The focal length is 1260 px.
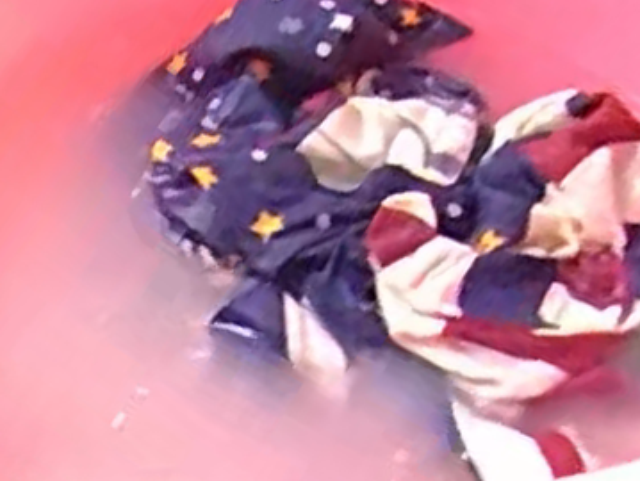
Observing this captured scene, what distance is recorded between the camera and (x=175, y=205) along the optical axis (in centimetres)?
55.0

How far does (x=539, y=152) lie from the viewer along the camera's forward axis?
56.8 centimetres

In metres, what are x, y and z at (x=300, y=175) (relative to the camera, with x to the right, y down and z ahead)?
(-0.009, -0.029, 0.564)

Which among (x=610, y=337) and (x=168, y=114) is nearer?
(x=610, y=337)

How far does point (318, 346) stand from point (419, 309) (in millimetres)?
43

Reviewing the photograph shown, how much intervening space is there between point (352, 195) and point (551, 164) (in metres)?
0.089

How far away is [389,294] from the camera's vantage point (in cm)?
51.0

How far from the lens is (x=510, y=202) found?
1.821ft

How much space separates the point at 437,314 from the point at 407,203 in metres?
0.057

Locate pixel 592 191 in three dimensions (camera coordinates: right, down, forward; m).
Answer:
(0.116, -0.021, 0.550)

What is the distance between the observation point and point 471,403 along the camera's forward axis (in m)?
0.495

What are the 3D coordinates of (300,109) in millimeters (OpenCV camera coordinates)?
(-9, -63, 603)

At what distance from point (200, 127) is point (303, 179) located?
72 mm

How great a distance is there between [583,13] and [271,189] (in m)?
0.202

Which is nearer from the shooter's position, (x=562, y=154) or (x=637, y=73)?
(x=562, y=154)

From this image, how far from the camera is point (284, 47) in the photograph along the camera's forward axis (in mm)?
614

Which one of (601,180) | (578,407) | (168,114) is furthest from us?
(168,114)

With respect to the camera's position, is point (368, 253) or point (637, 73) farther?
point (637, 73)

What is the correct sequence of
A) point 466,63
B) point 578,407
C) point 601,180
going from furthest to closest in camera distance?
1. point 466,63
2. point 601,180
3. point 578,407

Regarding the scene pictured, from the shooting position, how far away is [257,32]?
626 millimetres

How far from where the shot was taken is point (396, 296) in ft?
1.671

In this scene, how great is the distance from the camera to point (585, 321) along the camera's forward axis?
0.516 metres

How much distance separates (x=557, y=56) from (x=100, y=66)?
0.773 ft
